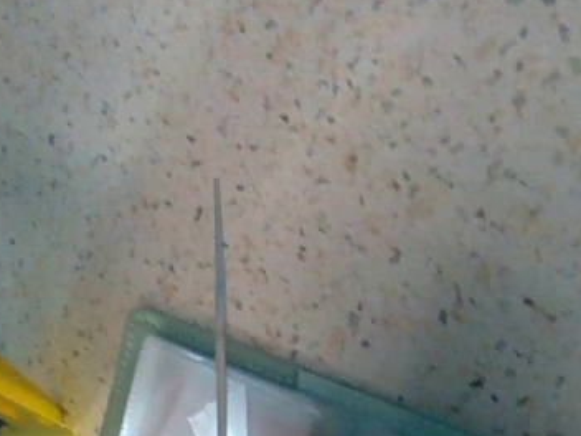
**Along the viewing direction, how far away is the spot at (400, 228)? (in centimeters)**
15.0cm from the camera.

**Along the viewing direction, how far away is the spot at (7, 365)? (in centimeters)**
20.4cm from the camera.

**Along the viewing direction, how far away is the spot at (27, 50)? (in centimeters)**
23.3cm from the camera.

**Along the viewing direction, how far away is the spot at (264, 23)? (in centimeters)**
17.8cm from the camera.

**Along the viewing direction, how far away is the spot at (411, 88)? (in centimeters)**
15.4cm from the camera.

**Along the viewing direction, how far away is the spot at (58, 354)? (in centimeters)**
20.5cm from the camera.

